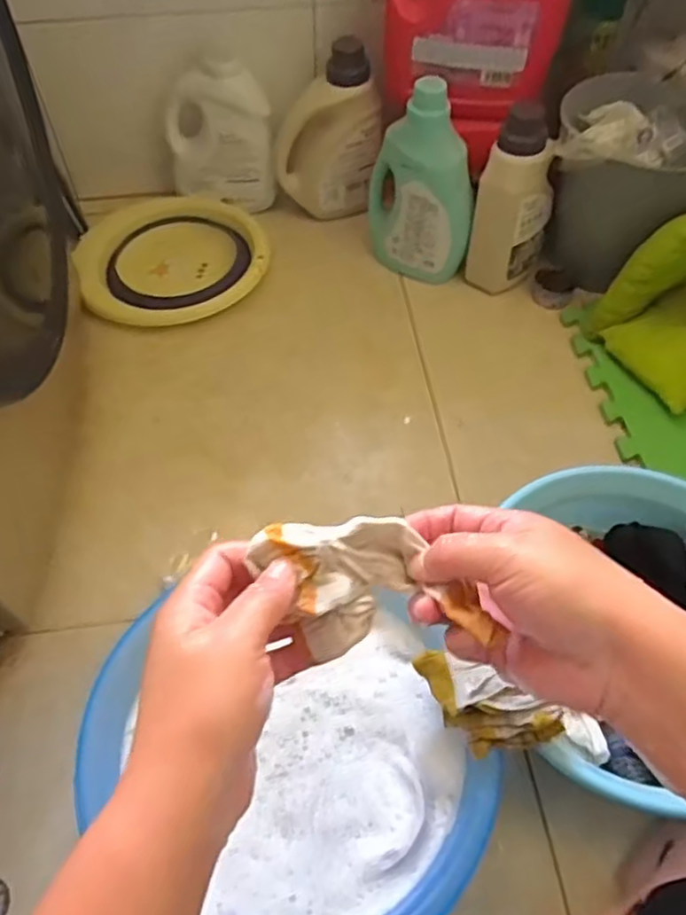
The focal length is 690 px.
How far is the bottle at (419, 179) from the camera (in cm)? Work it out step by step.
Edges: (427, 75), (427, 283)
True span: about 31.5 cm
Span in the image = 283 - 75 = 208 px
Depth = focal length * true span / span in the image = 690 * 31.5 / 208 = 104.5 cm
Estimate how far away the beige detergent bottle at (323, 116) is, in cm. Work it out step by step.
Edges: (352, 35), (311, 217)
True span: about 30.9 cm
Span in the image = sqrt((352 - 311)^2 + (217 - 35)^2) = 187 px
Depth = focal length * true span / span in the image = 690 * 30.9 / 187 = 114.0 cm
